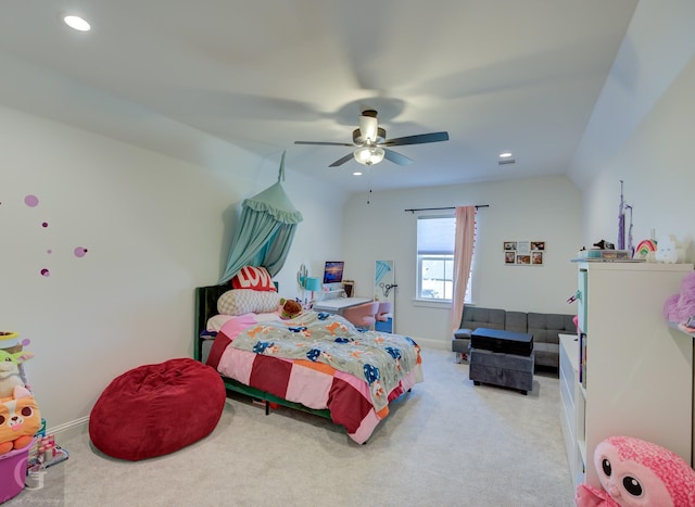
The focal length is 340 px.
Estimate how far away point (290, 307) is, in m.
4.15
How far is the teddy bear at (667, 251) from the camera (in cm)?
168.6
